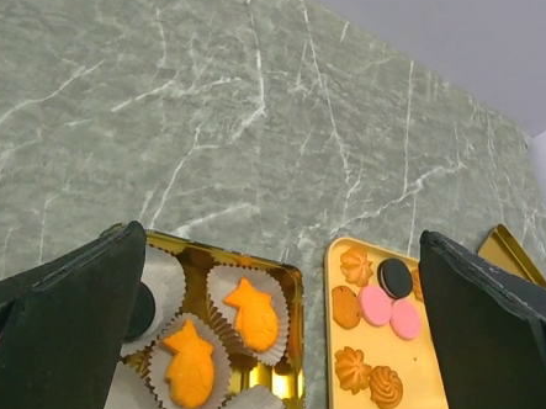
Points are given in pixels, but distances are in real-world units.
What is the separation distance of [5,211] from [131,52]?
0.21m

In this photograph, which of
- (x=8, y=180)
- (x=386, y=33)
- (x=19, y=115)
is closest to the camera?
(x=8, y=180)

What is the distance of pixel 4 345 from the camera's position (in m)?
0.08

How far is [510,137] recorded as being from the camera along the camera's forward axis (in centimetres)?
93.1

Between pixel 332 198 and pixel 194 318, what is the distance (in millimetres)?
238

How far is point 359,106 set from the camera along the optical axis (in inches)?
26.52

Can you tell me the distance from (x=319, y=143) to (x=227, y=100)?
0.423 feet

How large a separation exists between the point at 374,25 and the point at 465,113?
0.24 meters

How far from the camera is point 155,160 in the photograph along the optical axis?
0.45 meters

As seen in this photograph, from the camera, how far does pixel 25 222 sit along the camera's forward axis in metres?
0.37

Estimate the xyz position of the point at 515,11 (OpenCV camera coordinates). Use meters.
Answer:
(0.391, -0.311, 0.739)

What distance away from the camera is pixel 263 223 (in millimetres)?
489

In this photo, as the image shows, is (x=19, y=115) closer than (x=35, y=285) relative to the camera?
No

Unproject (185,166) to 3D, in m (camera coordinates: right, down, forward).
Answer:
(-0.083, -0.036, 0.466)

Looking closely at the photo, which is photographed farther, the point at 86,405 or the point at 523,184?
the point at 523,184

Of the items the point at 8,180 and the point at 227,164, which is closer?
the point at 8,180

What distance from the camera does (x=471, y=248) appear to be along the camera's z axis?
68.2 cm

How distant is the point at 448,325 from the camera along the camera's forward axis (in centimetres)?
12.1

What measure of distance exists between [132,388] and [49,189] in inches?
6.53

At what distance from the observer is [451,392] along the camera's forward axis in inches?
4.65

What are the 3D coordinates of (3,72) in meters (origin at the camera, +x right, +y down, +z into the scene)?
(-0.223, -0.110, 0.404)

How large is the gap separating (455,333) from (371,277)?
428 millimetres

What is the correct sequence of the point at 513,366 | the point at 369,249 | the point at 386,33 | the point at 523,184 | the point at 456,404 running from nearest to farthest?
the point at 513,366 → the point at 456,404 → the point at 369,249 → the point at 386,33 → the point at 523,184
